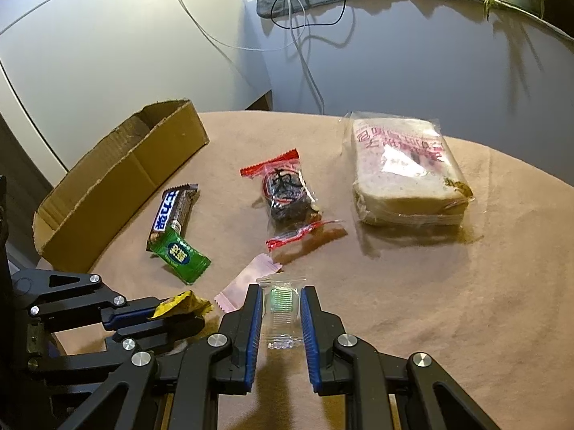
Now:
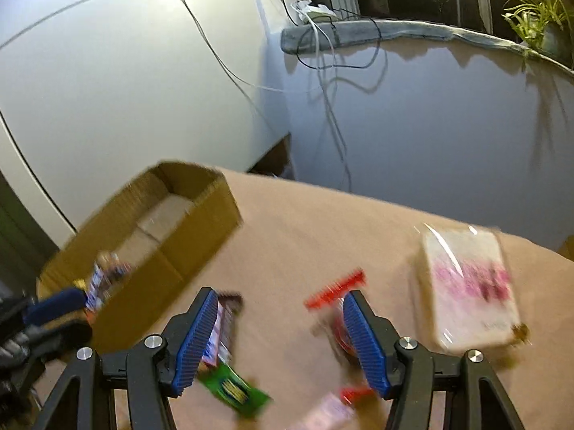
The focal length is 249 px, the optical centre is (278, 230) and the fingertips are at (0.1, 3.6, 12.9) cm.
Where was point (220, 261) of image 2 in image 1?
[187, 168]
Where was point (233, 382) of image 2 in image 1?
[179, 246]
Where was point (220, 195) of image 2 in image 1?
[187, 114]
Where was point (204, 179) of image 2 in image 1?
[175, 107]
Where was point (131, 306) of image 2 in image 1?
[106, 204]
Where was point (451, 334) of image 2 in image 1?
[375, 184]
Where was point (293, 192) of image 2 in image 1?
[253, 116]
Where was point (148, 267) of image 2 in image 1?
[122, 168]
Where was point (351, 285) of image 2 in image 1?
[285, 160]
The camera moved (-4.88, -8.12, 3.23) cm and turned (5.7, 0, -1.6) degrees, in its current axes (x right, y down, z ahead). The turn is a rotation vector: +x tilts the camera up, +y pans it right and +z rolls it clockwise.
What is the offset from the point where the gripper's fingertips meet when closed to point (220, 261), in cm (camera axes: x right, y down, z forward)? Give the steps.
Match in image 1: (187, 168)
Lens distortion: too large to triangulate
Estimated depth ≈ 25.5 cm
Right of the camera = (x − centre x) × depth / focal length = (220 − 278) × 25.5 / 249 = -5.9 cm
Down from the camera = (y − centre y) × depth / focal length = (261 − 230) × 25.5 / 249 = 3.2 cm
Offset = (right, down, depth) − fingertips = (-5.9, 3.2, 25.5) − (0.1, 3.6, 12.9) = (-6.0, -0.4, 12.6) cm
Is that point where the fingertips would close? no
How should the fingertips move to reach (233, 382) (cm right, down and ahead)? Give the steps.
Match in image 1: (179, 246)
Lens distortion: too large to triangulate
Estimated depth ≈ 15.2 cm
Right of the camera ≈ -3.2 cm
Down from the camera ≈ 10.9 cm
Offset = (right, down, depth) − fingertips = (-3.2, 10.9, 15.2) − (0.1, 3.6, 12.9) = (-3.3, 7.3, 2.3) cm
Is that point where the fingertips would close? no
